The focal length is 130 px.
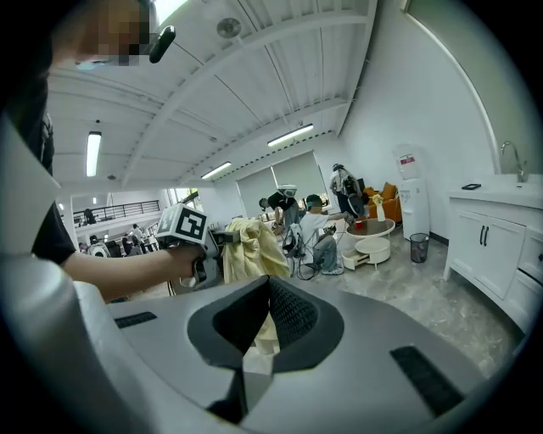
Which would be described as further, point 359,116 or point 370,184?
point 370,184

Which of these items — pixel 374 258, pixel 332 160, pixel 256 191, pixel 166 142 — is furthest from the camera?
pixel 256 191

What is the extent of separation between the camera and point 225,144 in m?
2.898

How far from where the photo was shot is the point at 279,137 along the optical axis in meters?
2.725

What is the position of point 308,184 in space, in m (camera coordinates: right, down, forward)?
(1.215, -1.047, 4.181)

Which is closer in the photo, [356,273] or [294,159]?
[356,273]

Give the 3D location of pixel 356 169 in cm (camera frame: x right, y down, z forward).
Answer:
(248.7, -136.5, 327.2)

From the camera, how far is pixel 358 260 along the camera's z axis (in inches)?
49.54

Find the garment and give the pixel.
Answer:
(250,247)

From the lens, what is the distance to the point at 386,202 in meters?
1.704

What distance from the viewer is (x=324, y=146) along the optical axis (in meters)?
3.752

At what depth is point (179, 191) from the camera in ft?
15.186

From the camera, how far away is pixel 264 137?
10.298 ft

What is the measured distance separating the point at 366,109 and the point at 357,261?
2.687 metres

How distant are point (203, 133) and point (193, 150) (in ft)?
2.156

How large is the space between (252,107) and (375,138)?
94.53 inches

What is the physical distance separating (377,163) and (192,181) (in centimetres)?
536.7

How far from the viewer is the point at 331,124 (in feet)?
10.298
